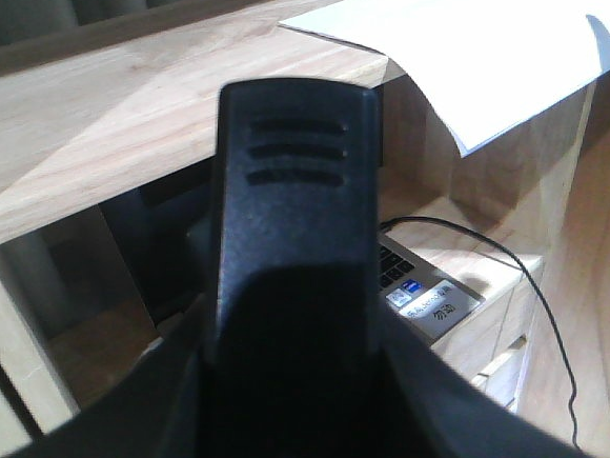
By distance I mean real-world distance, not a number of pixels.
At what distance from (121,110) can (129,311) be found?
389 mm

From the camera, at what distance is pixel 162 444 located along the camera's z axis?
69 millimetres

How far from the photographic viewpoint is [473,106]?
333 mm

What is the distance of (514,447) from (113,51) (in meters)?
0.412

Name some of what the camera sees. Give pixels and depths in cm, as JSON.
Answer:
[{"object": "black stapler", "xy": [296, 210], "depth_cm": 9.4}, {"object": "paper", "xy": [489, 40], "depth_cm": 37.0}]

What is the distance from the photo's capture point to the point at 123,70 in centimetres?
36.2

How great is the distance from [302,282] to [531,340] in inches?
30.86

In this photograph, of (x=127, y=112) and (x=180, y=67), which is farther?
(x=180, y=67)

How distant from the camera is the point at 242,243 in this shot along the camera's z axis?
94 millimetres

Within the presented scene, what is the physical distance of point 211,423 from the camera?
3.65 inches

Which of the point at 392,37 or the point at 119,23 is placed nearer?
the point at 392,37

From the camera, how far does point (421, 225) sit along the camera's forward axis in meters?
0.726

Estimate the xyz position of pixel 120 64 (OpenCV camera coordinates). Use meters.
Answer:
(-0.135, -0.120, 0.372)

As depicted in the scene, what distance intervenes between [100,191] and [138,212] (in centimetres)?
31.7

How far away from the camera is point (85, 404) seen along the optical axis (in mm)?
534

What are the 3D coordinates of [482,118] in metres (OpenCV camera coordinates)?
(0.113, -0.070, 0.331)

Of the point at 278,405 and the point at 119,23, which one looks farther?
the point at 119,23

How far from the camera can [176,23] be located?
44.7 centimetres
